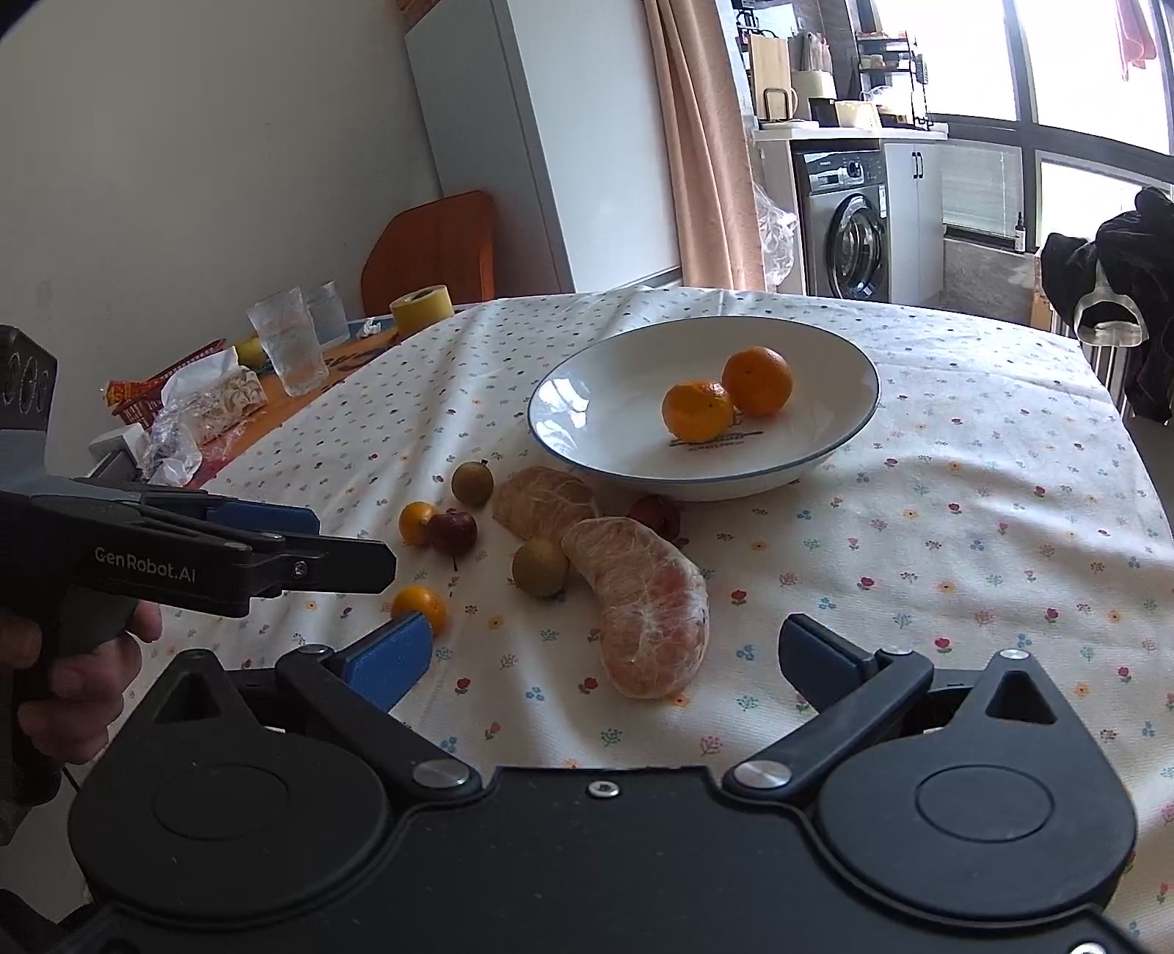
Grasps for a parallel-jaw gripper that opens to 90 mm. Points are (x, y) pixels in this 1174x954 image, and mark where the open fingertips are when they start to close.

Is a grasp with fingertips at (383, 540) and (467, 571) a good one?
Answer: No

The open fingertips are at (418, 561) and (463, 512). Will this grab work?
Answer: Yes

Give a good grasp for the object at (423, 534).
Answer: [[425, 568], [446, 508]]

